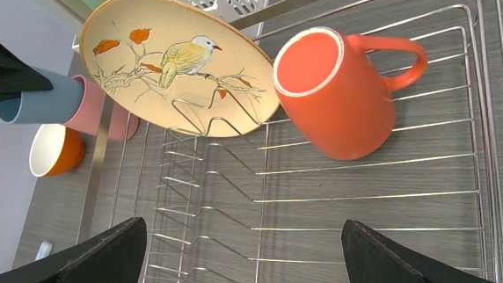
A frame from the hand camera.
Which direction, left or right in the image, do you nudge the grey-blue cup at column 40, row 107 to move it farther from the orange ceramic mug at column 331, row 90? Left
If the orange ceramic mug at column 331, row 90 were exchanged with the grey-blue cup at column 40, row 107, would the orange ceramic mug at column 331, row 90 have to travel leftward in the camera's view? Yes
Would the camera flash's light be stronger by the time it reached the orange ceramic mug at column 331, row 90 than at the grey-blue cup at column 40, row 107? Yes
